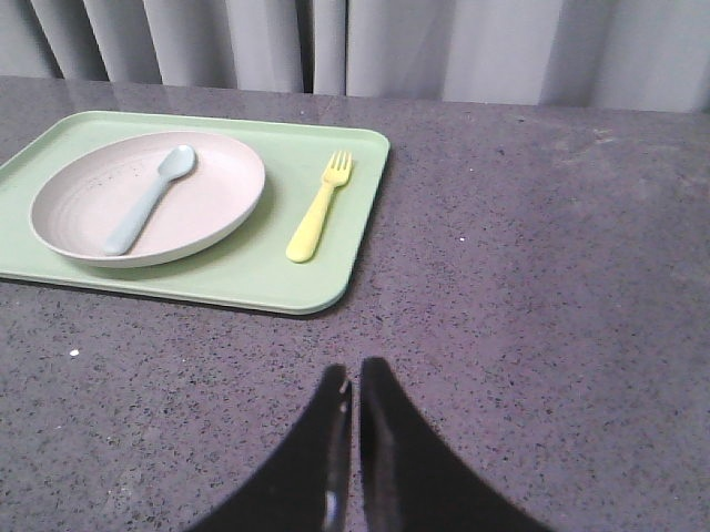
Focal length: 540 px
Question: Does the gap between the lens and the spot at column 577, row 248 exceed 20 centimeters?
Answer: Yes

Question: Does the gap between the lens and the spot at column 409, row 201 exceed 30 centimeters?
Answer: Yes

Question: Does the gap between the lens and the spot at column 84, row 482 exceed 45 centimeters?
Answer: No

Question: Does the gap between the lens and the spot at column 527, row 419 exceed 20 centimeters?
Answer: Yes

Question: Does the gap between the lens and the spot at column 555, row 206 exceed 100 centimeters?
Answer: No

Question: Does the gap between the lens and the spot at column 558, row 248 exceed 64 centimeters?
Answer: No

